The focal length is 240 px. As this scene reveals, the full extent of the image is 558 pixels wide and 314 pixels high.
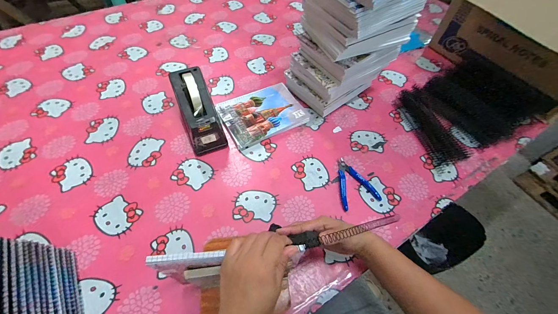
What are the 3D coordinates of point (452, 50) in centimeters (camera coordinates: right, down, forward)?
(57.3, -35.2, 79.6)

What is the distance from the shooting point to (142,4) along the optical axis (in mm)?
939

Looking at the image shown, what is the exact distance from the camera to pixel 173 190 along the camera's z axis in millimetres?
515

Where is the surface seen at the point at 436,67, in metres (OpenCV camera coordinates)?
(0.507, -0.289, 0.776)

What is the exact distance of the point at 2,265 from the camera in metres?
0.30

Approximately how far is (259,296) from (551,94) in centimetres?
87.3

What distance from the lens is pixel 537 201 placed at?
4.814 feet

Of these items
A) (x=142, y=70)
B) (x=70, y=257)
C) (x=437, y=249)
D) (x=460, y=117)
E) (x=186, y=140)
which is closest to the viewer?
(x=70, y=257)

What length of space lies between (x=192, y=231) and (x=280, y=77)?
0.49 m

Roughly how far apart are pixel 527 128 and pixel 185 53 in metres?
1.00

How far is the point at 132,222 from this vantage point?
0.48m

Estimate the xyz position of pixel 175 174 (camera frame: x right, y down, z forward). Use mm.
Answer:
(-230, 39, 535)

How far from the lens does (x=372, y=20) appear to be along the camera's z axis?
0.42 meters

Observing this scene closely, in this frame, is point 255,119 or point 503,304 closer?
point 255,119

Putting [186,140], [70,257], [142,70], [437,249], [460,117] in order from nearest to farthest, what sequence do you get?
[70,257] < [186,140] < [460,117] < [142,70] < [437,249]

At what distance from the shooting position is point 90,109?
0.63 metres

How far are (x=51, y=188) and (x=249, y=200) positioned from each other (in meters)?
0.42

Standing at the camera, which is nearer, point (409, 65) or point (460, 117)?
point (460, 117)

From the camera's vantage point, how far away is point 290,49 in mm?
803

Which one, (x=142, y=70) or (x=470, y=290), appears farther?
(x=470, y=290)

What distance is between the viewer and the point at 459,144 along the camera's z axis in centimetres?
59.8

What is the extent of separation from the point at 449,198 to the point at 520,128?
0.32 m

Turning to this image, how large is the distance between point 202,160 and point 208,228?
16.2cm
